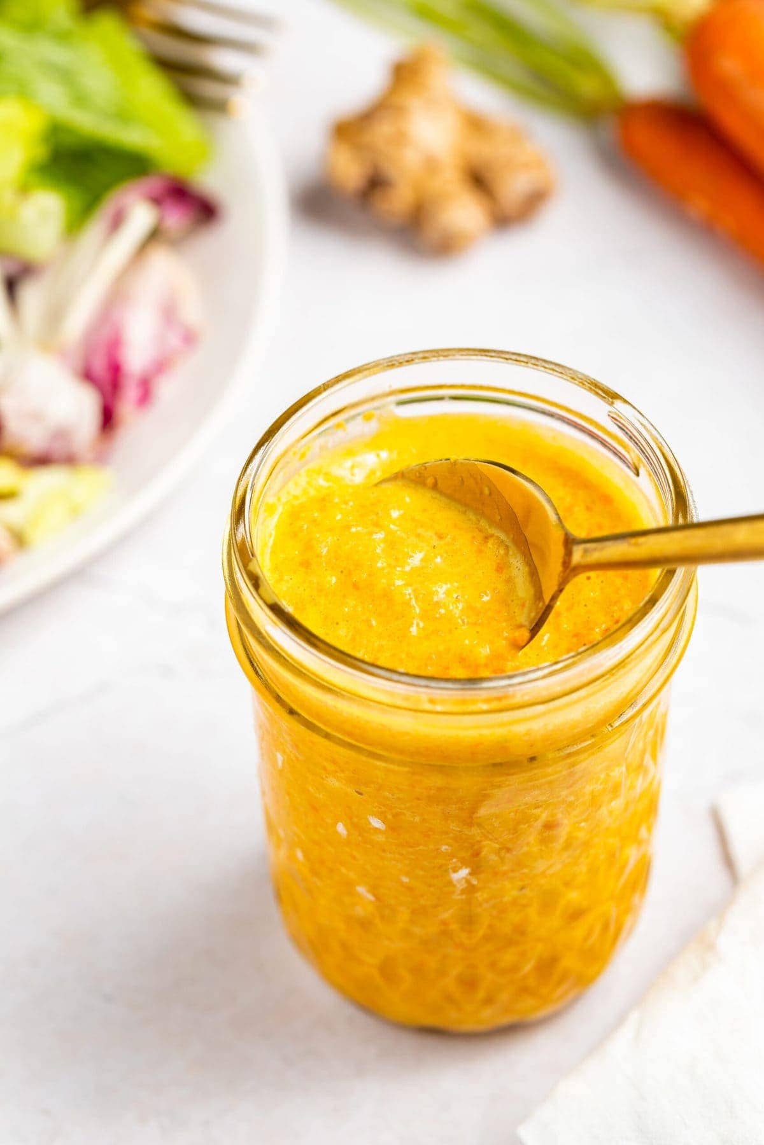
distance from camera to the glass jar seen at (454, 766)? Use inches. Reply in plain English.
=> 11.9 in from the camera.
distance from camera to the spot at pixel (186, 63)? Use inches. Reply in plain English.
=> 20.4 in from the camera.
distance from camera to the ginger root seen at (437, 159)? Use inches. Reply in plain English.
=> 20.4 in from the camera.
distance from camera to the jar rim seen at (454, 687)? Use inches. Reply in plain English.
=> 11.4 in from the camera.
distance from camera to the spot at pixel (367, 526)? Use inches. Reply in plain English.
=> 12.7 in from the camera.
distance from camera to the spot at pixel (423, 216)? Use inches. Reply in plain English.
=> 20.1 in from the camera.
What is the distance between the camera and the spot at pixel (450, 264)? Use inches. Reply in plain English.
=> It's about 20.2 in away.
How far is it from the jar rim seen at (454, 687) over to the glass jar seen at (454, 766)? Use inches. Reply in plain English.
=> It's about 0.7 in.
